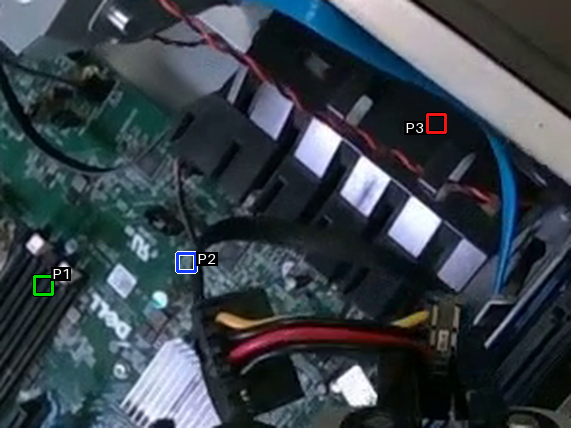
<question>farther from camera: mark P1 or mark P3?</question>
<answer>mark P1</answer>
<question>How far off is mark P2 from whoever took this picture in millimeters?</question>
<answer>365 millimetres</answer>
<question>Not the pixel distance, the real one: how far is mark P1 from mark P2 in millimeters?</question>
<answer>79 millimetres</answer>
